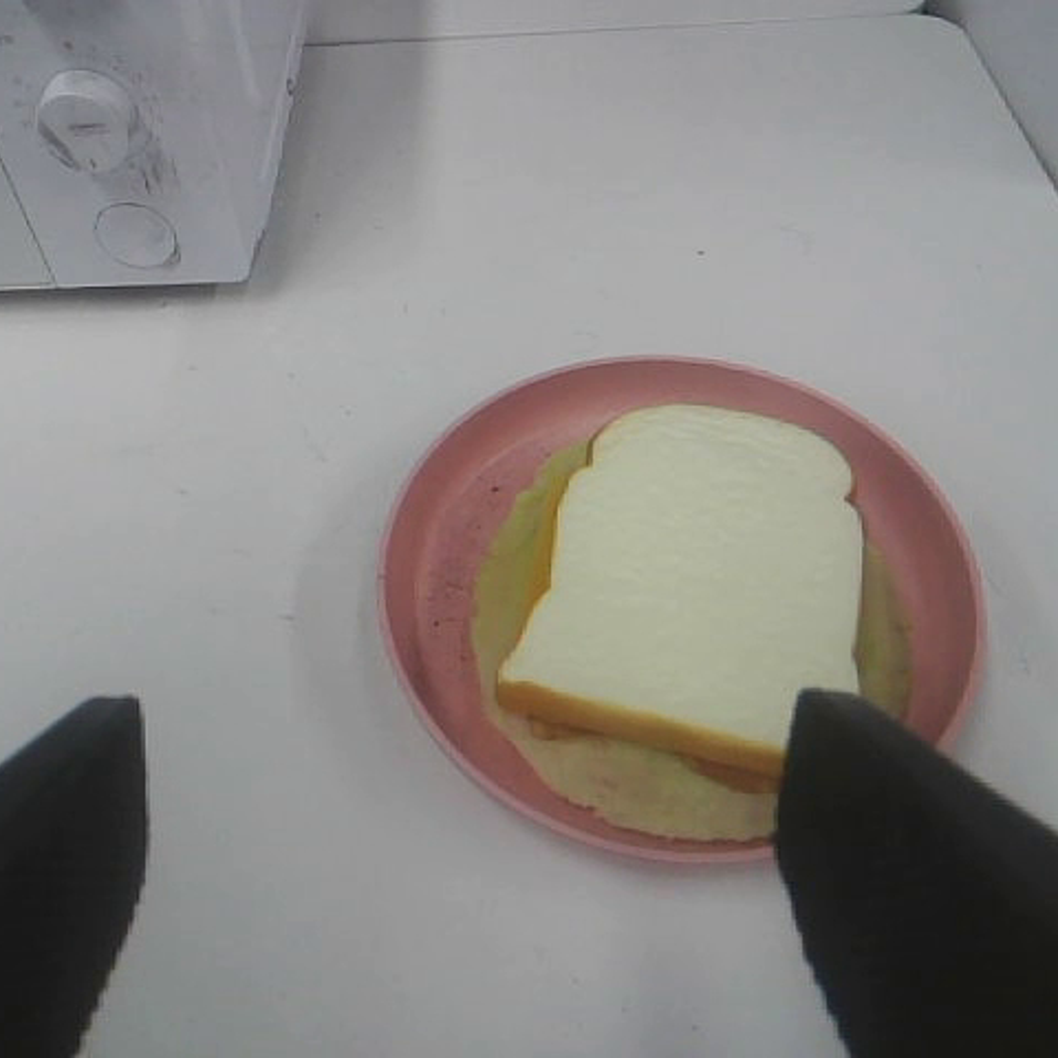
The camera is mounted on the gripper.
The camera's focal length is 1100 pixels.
Moving the round button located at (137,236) over to the pink plate located at (455,501) requires a horizontal shift in the frame to the right.
In image terms, the vertical direction the round button must move to reach the pink plate located at (455,501) is down.
